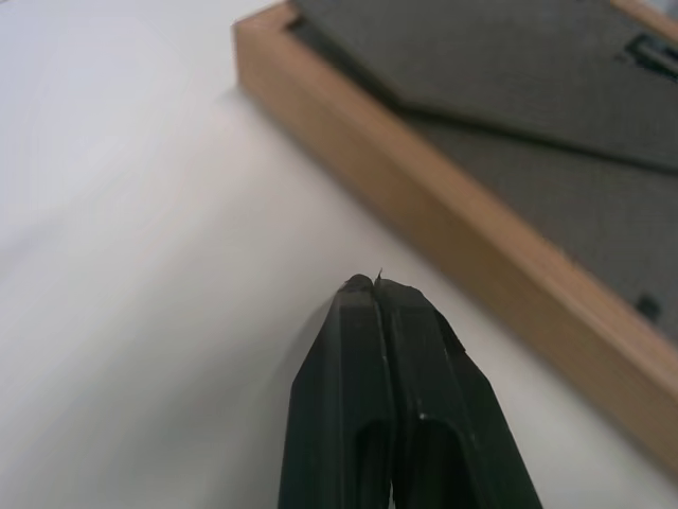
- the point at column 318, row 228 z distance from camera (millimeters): 111
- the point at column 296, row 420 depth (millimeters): 63
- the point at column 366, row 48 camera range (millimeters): 106
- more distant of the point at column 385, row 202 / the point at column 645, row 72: point at column 645, row 72
